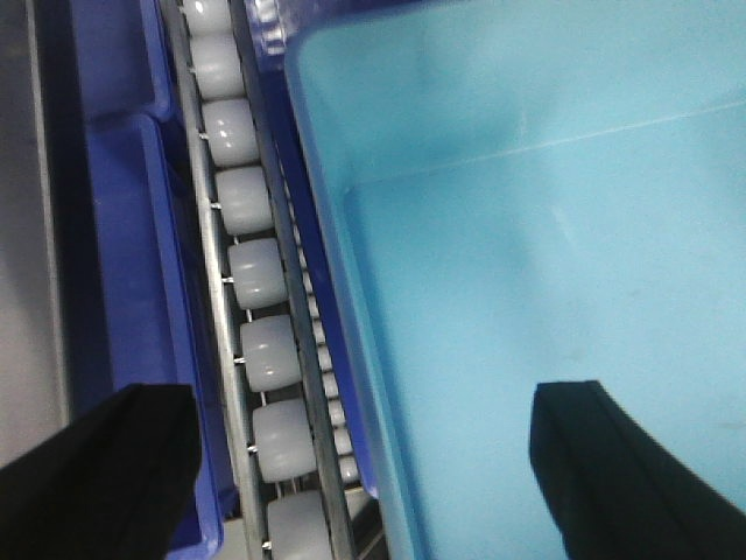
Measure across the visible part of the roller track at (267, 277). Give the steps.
True size ≈ 4.5 cm
Opposite edges: (207, 287), (304, 271)
Size in the image = √((304 - 207)² + (287 - 271)²) = 98 px
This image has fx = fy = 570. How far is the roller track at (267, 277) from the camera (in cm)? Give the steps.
Depth = focal length × true size / size in the image = 570 × 4.5 / 98 = 26.2 cm
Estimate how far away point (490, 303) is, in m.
0.255
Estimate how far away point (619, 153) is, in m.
0.281
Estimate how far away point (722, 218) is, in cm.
27.0
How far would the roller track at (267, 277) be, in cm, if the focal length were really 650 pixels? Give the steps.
Depth = focal length × true size / size in the image = 650 × 4.5 / 98 = 29.8 cm
